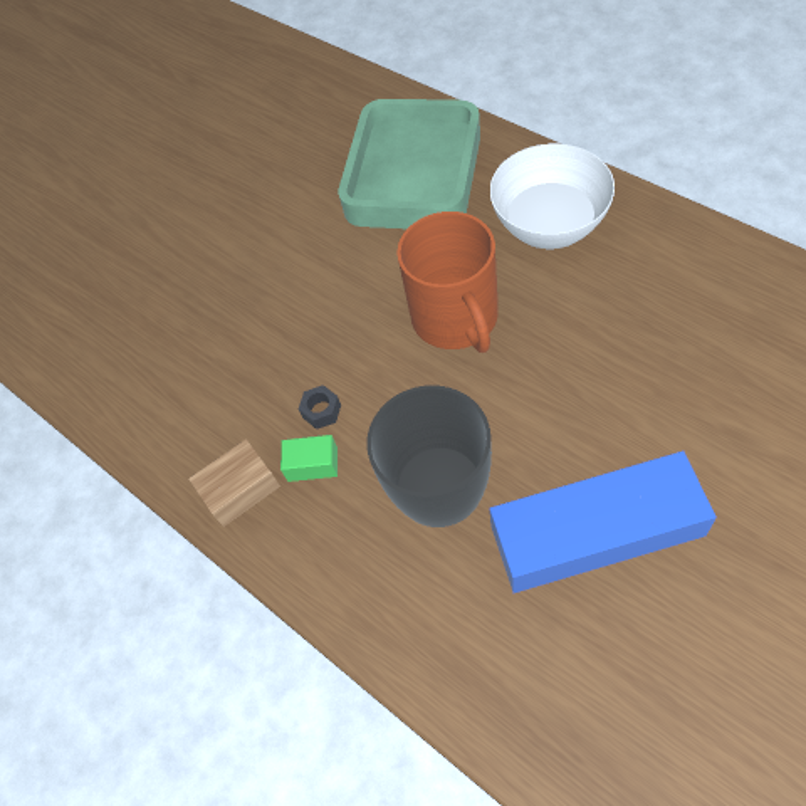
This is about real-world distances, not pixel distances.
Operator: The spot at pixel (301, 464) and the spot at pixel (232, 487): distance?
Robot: Approximately 60 millimetres
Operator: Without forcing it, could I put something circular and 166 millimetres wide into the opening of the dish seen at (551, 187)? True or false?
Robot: False
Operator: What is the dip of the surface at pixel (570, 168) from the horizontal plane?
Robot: Approximately 65 deg
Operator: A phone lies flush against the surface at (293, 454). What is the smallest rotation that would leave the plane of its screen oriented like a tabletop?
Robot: Approximately 0 deg
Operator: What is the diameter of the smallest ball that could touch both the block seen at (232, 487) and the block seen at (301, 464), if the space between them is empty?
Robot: Approximately 8 millimetres
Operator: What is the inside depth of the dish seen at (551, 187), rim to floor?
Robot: Approximately 38 millimetres
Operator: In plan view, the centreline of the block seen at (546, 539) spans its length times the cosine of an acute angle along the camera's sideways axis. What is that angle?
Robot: Approximately 14 deg
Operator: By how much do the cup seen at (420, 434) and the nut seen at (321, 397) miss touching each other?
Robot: Approximately 71 millimetres
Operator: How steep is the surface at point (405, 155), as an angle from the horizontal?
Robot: Approximately 0 deg
